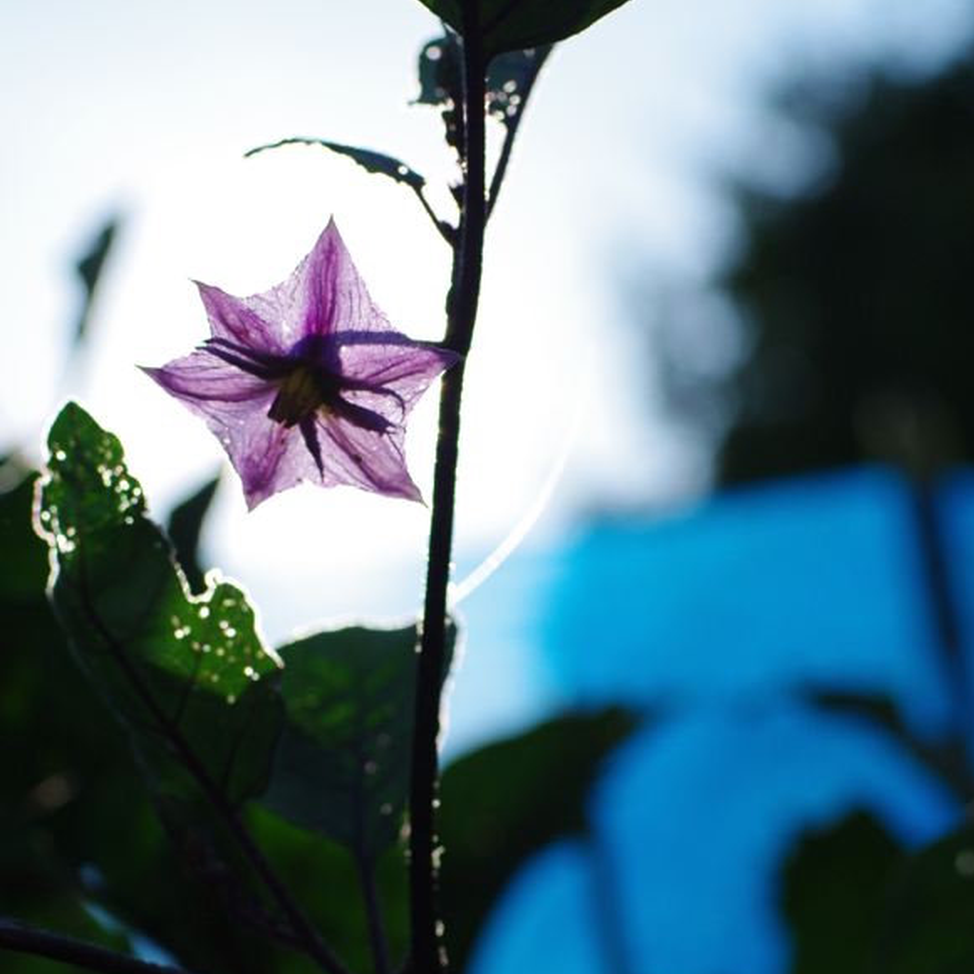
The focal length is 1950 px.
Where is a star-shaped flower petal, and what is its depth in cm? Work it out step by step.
Position in the image: (305, 381)
Opposite edges: (145, 367), (406, 421)
Span in pixels = sqrt((406 - 145)^2 + (421 - 367)^2) = 267 px
Real span: about 3.9 cm
Depth = focal length * real span / span in pixels = 1950 * 3.9 / 267 = 28.5 cm
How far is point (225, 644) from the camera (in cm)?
30.9
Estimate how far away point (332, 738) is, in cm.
34.9
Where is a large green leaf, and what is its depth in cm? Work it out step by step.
Position in the image: (155, 619)
Opposite edges: (49, 438), (255, 790)
Span in pixels = sqrt((255 - 49)^2 + (790 - 438)^2) = 408 px
Real span: about 6.5 cm
Depth = focal length * real span / span in pixels = 1950 * 6.5 / 408 = 31.1 cm
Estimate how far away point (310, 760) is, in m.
0.347
